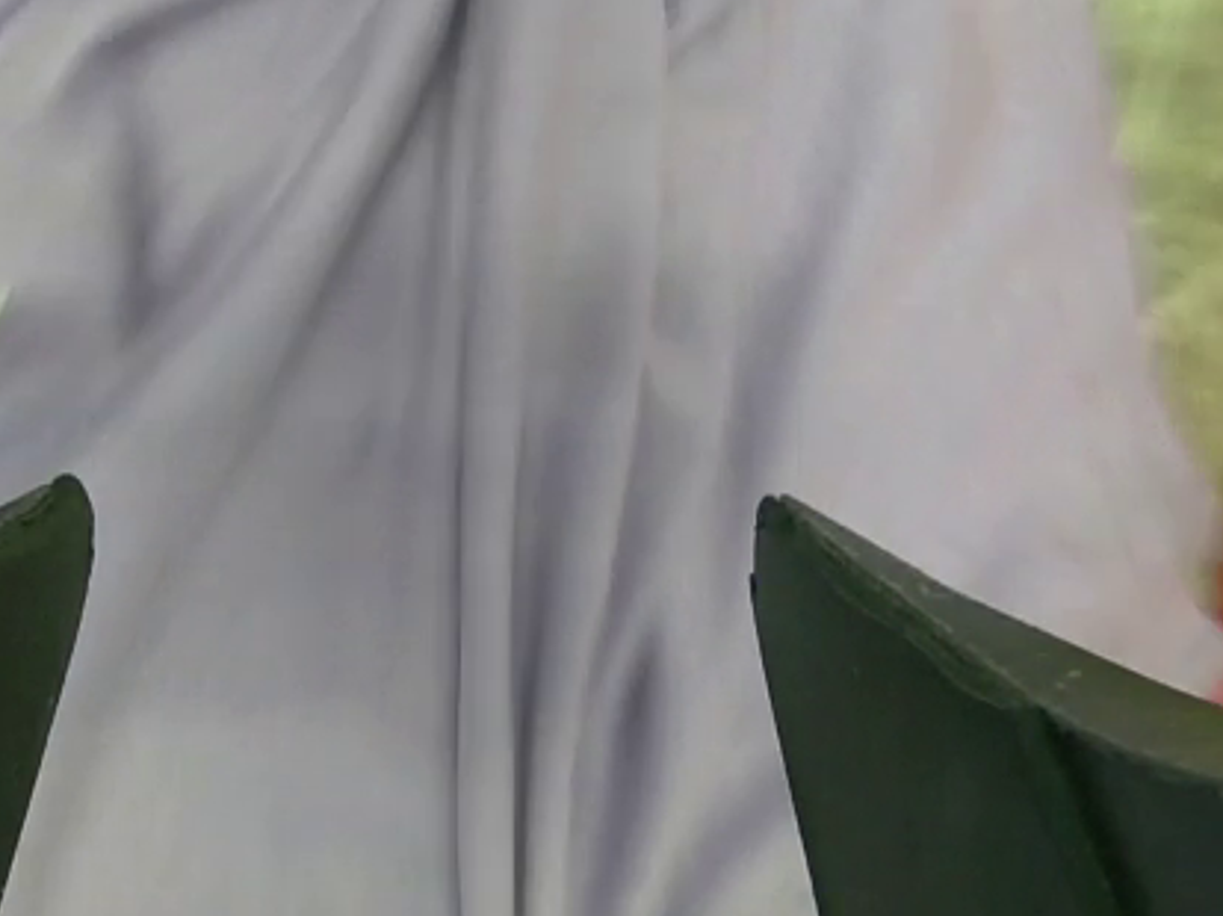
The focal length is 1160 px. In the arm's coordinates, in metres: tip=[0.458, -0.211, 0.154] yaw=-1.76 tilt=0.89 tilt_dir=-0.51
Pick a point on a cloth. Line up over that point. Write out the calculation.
Cloth: pixel (488, 163)
Spot straight below the gripper: (241, 425)
Error right in the image: about 0.061 m
Error up in the image: about 0.064 m
Image right, in the arm's axes = (cos(yaw), sin(yaw)) = (cos(-1.76), sin(-1.76)) = (-0.188, -0.982)
Image up, in the arm's axes = (-sin(yaw), cos(yaw)) = (0.982, -0.188)
Move = error right * image right + error up * image up = 0.061 * (-0.188, -0.982) + 0.064 * (0.982, -0.188) = (0.051, -0.072) m
Target = tip + move = (0.458, -0.211) + (0.051, -0.072) = (0.509, -0.283) m
Length of the move = sqrt(0.051^2 + (-0.072)^2) = 0.088 m
Already lined up (within 0.02 m)? 0.088 >= 0.02, so no
